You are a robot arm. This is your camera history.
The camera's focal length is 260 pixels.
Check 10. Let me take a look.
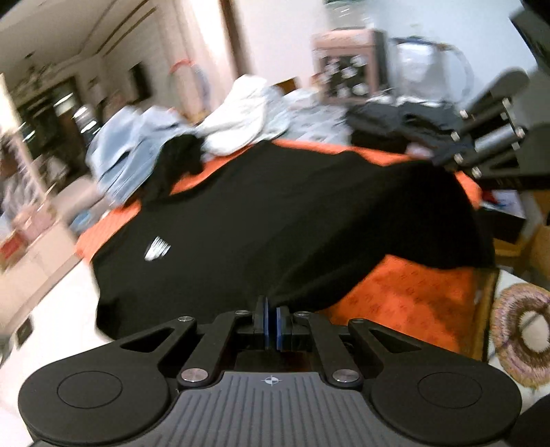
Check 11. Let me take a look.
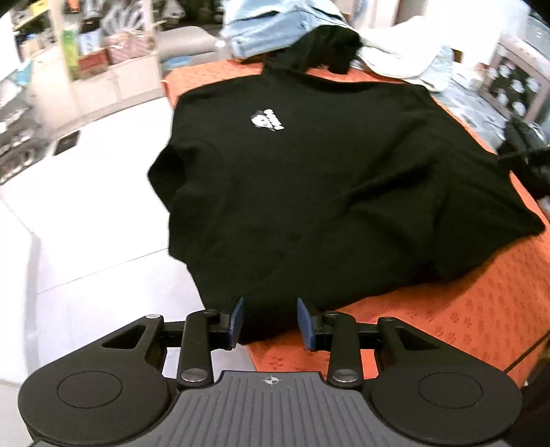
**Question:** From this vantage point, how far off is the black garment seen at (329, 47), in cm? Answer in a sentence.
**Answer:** The black garment seen at (329, 47) sits about 44.5 centimetres away.

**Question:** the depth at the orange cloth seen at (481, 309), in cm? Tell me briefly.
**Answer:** About 20.9 centimetres from the camera.

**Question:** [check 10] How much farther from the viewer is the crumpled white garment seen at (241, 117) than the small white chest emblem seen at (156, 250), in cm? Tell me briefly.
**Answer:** 35.7 centimetres.

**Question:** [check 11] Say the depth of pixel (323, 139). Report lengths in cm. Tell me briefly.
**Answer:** Looks like 32.4 centimetres.

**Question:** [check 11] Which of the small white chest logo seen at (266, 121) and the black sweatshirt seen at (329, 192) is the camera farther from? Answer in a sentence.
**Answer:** The more distant is the small white chest logo.

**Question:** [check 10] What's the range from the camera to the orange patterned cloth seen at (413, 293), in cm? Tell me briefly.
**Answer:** 27.7 centimetres or so.

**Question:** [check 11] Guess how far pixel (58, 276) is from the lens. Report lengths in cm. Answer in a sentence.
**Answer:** The camera is 97.6 centimetres from pixel (58, 276).

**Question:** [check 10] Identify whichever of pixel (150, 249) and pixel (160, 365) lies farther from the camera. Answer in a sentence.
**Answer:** It would be pixel (150, 249).

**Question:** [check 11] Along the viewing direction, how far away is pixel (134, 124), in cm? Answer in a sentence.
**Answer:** It's about 165.4 centimetres away.

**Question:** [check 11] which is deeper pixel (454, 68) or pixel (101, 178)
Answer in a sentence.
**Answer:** Pixel (101, 178) is further away.

